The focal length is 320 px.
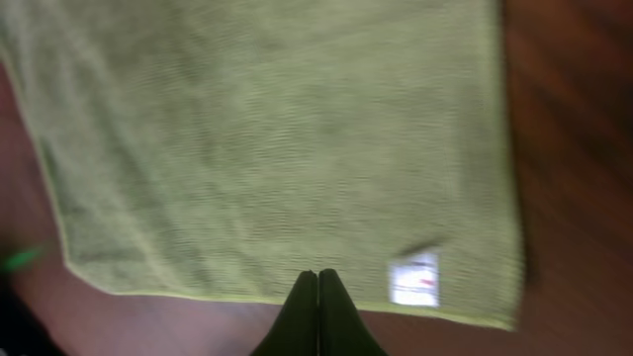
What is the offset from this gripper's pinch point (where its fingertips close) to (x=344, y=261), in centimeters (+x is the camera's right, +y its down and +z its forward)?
(1.8, 1.4, 8.8)

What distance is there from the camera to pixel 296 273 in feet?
0.64

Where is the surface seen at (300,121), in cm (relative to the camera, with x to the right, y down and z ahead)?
(-0.7, -2.9, 17.0)

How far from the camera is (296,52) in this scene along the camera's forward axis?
0.530ft

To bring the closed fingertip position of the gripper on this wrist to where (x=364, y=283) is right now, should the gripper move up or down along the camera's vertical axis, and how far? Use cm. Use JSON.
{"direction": "down", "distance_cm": 2.6}

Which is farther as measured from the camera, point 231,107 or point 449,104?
point 231,107

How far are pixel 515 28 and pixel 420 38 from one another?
0.04 m

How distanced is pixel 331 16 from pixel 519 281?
15.5 centimetres

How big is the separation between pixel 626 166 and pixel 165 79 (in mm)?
231

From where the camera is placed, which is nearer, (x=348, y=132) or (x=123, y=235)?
(x=348, y=132)

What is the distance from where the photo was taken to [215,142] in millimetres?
192

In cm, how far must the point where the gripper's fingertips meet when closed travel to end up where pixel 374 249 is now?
8.7

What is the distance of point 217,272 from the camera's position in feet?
0.71

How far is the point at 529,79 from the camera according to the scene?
0.430ft

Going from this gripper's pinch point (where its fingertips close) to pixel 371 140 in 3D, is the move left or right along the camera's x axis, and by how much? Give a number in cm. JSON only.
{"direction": "right", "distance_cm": 2.9}

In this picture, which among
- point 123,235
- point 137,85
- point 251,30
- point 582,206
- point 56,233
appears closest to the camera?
point 582,206

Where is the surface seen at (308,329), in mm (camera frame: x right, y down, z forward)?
(-1, 30, 62)

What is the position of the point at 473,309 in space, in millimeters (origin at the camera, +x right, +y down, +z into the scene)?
(82, 68, 164)

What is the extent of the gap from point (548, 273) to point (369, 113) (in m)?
0.11

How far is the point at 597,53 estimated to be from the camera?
12.2 cm

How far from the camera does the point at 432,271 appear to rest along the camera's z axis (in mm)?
166

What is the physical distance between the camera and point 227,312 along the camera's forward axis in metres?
0.22

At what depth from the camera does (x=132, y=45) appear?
0.638ft

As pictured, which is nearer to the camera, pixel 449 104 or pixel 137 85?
pixel 449 104

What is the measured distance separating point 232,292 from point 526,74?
20.6 centimetres

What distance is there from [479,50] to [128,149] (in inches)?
8.50

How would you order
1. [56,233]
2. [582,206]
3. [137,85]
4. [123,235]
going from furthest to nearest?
[56,233] > [123,235] > [137,85] > [582,206]
